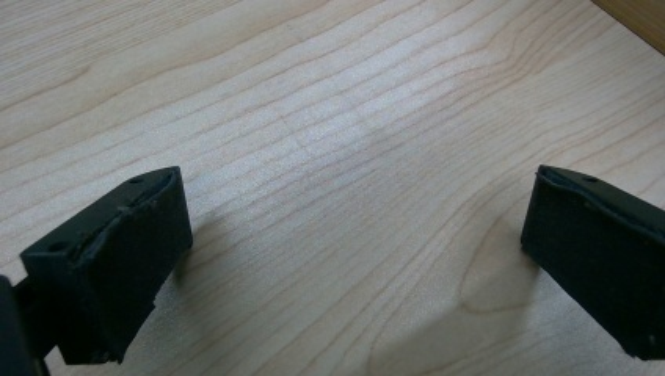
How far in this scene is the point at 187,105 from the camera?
11.2 centimetres

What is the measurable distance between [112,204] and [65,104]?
0.072m

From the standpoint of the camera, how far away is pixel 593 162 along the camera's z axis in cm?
10.5

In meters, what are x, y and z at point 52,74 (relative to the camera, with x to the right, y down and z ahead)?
(-0.096, -0.039, 0.116)

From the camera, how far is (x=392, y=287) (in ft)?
0.297

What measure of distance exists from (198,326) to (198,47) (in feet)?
0.307

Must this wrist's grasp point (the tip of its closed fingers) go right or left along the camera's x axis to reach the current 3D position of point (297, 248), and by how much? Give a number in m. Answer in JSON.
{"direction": "left", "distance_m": 0.020}

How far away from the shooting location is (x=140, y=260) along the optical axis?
66 mm

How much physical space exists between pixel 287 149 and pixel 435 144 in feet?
0.152

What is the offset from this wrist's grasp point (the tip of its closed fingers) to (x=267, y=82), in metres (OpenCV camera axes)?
(-0.032, -0.038, 0.004)

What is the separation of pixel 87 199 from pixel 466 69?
129mm

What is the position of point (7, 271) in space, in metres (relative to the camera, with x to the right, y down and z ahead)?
(-0.087, 0.022, 0.091)

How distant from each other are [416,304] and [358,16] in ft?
0.340

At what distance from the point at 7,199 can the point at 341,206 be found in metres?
0.097

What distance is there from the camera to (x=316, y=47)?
0.122 meters

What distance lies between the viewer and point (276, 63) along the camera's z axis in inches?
4.69

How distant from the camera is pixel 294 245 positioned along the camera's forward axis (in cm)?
9.5

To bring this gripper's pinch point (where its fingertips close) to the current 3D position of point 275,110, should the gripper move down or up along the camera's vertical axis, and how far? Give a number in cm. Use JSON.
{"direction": "up", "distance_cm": 2.7}

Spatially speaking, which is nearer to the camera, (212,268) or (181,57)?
(212,268)

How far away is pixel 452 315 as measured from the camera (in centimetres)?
8.8

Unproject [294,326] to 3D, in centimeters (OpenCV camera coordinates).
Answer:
(-1.0, 3.5, 8.7)

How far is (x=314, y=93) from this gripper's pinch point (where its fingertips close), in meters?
0.038

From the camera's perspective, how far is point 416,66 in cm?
11.9

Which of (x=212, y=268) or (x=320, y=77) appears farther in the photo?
(x=320, y=77)

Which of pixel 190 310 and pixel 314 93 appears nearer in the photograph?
pixel 190 310
